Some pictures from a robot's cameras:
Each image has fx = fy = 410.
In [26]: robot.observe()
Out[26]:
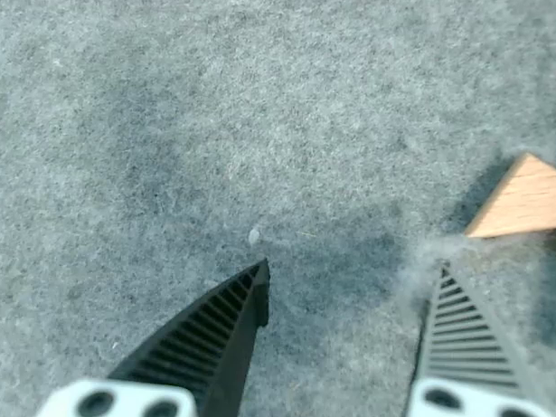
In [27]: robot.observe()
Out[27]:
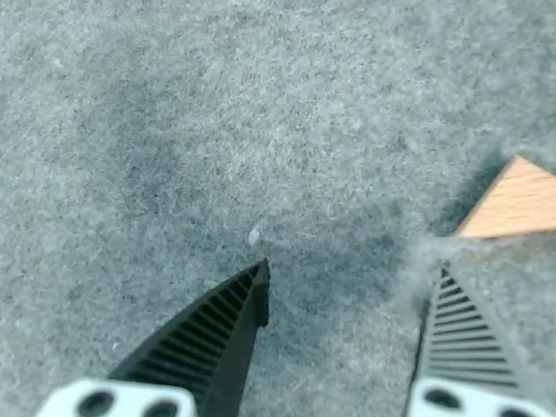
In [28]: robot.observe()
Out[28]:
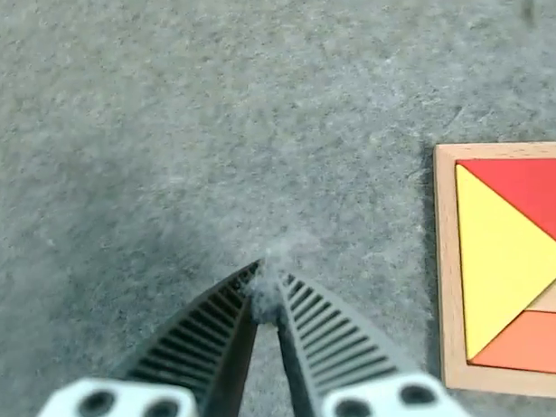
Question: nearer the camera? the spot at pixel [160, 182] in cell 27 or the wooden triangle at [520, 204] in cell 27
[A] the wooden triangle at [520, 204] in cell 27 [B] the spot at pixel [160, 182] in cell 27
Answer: A

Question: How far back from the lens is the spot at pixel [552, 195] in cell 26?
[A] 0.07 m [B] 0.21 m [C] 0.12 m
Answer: C

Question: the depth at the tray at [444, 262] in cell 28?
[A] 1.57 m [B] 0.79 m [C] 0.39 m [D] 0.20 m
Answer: D

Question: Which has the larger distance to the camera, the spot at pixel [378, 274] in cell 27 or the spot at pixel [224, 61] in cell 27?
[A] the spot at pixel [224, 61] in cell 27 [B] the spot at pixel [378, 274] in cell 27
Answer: A

